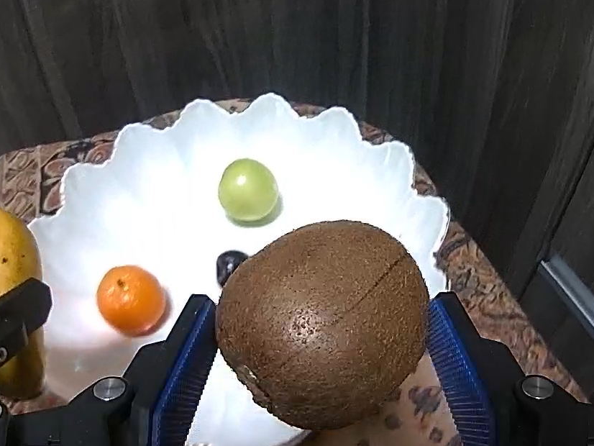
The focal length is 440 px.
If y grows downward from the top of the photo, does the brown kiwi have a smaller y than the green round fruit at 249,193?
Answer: no
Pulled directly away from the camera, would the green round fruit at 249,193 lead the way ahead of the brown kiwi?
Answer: yes
